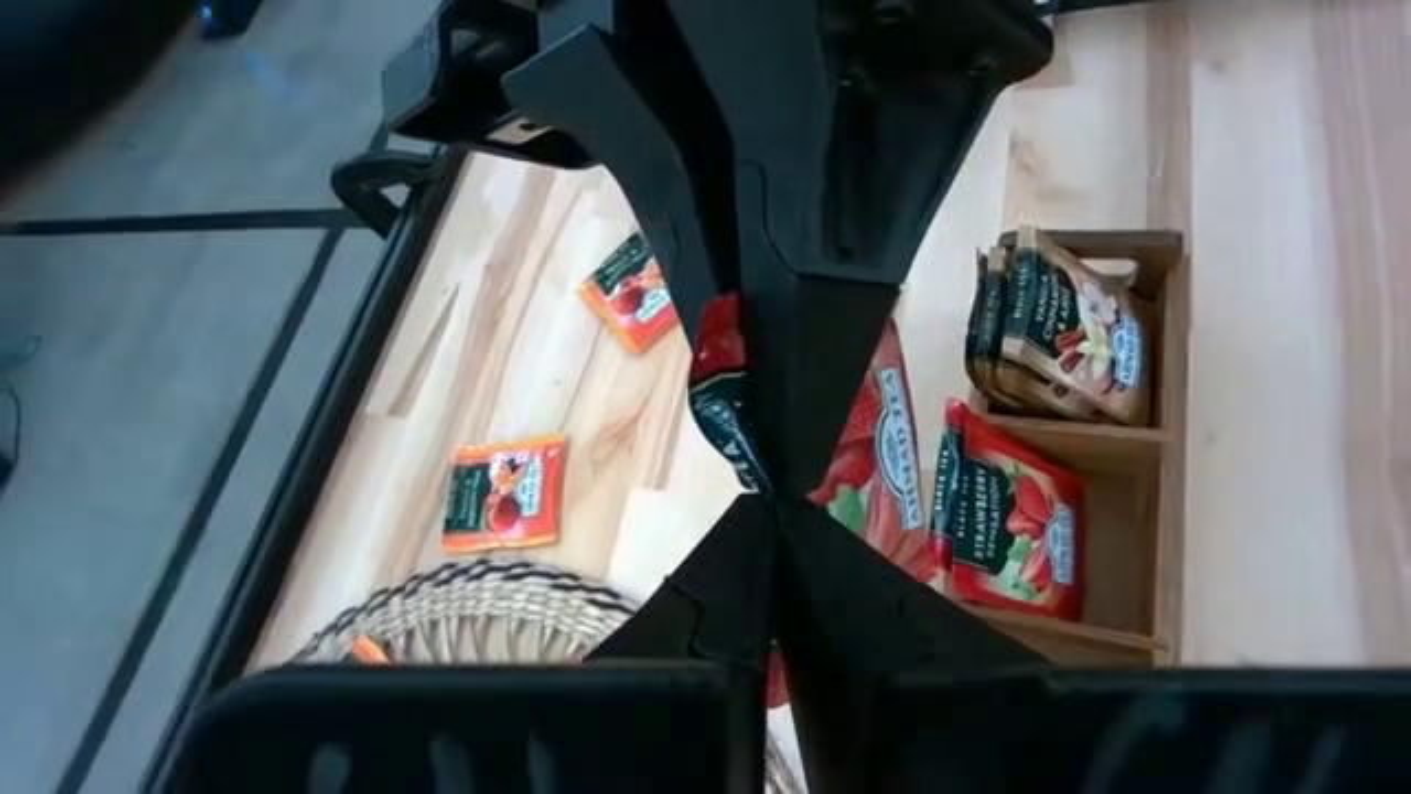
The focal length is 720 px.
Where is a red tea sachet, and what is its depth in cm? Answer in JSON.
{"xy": [508, 475], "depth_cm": 41.7}
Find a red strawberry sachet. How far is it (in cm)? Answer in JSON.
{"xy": [1006, 517], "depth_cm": 27.1}
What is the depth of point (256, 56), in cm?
276.3
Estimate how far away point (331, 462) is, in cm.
47.5
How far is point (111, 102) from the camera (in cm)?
304.8
